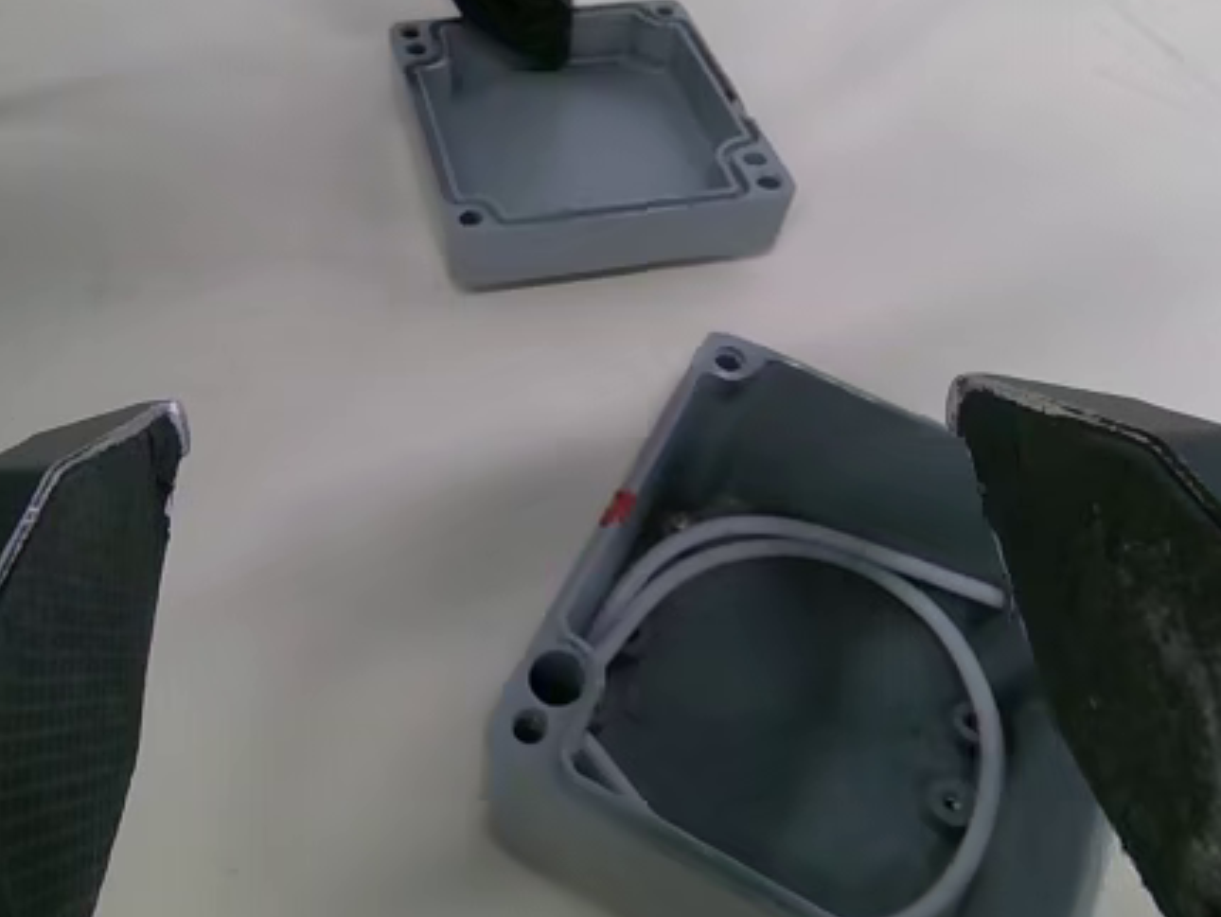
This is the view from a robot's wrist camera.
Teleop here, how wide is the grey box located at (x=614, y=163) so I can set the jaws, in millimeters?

Something like 74 mm.

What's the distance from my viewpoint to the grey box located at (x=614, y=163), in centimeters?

About 25 cm.

